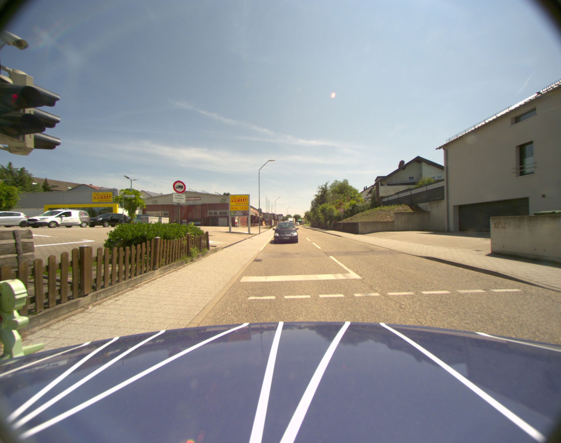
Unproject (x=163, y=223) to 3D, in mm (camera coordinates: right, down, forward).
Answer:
(-5418, 7, 9034)

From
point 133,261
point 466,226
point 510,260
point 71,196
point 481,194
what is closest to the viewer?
point 133,261

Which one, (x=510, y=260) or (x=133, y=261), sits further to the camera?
(x=510, y=260)

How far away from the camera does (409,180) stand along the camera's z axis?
3733 centimetres

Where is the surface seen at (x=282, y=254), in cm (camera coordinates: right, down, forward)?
(5, 160, 1034)

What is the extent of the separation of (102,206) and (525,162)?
5461 cm

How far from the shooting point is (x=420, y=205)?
20256 millimetres

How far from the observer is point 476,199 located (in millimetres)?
14156

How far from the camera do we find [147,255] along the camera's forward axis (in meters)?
4.83

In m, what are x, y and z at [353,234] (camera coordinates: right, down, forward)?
(7.43, 1.13, 20.42)

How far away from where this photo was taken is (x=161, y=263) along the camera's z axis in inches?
220

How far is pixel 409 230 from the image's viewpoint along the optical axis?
62.2ft

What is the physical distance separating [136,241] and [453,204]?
21.1 meters

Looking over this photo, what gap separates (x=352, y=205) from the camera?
2977cm

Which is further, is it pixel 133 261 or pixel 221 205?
pixel 221 205

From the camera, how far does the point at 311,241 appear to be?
636 inches

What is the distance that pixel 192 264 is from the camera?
22.8 ft

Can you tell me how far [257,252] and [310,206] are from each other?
53.7 metres

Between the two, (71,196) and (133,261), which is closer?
(133,261)

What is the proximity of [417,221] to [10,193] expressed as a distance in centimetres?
4174

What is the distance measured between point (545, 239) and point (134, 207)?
89.5ft

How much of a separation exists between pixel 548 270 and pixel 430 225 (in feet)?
49.7

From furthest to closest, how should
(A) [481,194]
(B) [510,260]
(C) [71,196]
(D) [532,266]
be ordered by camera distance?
(C) [71,196] > (A) [481,194] > (B) [510,260] > (D) [532,266]
